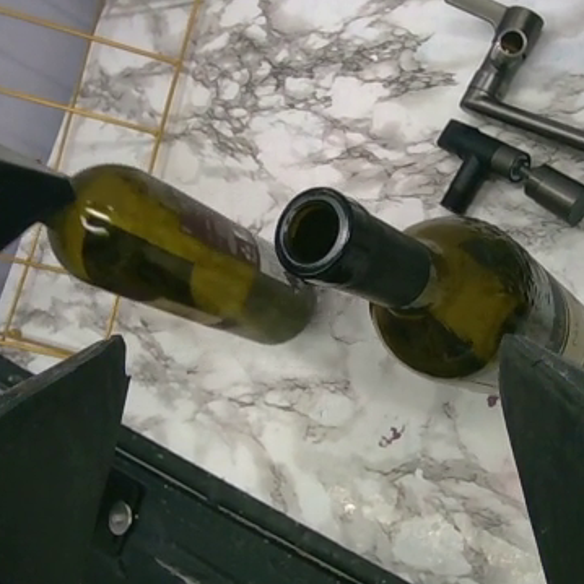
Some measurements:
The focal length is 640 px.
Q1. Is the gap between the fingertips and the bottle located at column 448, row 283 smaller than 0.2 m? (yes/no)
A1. Yes.

